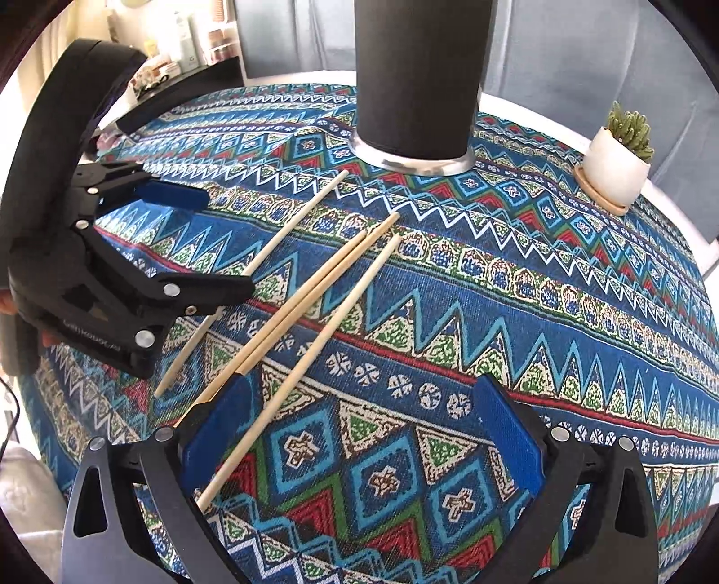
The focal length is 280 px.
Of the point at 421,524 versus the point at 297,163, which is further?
the point at 297,163

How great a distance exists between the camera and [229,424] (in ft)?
0.276

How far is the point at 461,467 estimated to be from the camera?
0.095 m

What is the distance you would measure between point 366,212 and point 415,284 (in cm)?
6.1

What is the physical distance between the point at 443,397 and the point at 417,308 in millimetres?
46

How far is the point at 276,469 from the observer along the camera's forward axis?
0.096 meters

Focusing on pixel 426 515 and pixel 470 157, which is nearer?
pixel 426 515

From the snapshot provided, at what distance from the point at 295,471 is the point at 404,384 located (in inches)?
2.38

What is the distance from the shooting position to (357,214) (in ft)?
0.563

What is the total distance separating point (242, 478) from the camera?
9.3cm

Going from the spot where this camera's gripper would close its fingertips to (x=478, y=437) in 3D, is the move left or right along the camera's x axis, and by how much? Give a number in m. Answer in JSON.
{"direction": "right", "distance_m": 0.051}

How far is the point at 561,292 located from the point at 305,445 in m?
0.168

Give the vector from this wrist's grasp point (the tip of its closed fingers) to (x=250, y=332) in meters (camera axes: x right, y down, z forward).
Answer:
(-0.055, -0.020, 0.001)

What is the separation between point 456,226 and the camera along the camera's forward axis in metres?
0.164

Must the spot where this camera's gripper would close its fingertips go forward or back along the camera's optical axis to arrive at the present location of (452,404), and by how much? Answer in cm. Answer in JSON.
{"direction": "back", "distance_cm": 1.9}

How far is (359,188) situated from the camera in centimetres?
18.8

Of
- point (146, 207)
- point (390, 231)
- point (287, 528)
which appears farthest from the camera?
point (146, 207)

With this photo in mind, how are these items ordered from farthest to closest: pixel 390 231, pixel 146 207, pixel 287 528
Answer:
pixel 146 207 > pixel 390 231 > pixel 287 528

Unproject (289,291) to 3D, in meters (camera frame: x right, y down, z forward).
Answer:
(-0.036, -0.004, 0.142)

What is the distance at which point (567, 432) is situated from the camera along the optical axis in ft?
0.201

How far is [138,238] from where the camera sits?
0.173m

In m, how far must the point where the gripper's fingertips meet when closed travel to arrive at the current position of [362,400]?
0.017

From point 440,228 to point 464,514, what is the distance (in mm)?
156

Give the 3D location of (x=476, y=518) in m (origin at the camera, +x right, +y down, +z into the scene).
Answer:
(0.050, 0.092, 0.081)

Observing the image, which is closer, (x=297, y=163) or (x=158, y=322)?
(x=158, y=322)

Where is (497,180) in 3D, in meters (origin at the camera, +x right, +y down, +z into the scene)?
(0.118, -0.101, 0.198)

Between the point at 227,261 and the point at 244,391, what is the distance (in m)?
0.090
